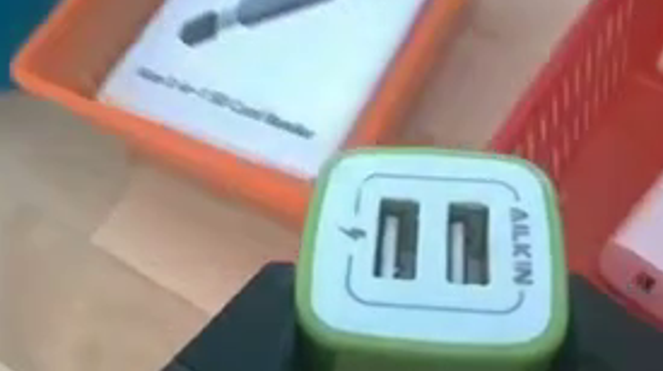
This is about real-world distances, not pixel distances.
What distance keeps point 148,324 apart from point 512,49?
0.543 feet

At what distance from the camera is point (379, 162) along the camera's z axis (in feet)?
0.333

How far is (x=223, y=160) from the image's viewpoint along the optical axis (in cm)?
22.5

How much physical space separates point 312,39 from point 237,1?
0.033 m

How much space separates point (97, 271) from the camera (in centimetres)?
27.2

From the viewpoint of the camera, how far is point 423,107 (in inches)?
11.34

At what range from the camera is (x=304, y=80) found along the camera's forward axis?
0.259 metres

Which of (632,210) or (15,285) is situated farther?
(15,285)

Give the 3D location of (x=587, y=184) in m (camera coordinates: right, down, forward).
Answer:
(0.087, 0.000, 0.263)

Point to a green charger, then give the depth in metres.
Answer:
(432, 309), 0.089 metres

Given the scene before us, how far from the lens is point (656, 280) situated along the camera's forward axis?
220 millimetres

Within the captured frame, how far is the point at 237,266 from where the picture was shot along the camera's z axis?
10.47 inches

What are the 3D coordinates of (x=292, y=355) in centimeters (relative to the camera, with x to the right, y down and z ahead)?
(-0.4, 1.8, 8.5)

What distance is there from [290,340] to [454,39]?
231 mm

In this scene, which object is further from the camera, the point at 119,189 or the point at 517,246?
the point at 119,189

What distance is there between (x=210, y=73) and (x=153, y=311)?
8.2 centimetres

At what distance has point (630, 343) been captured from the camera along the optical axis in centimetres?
7.9
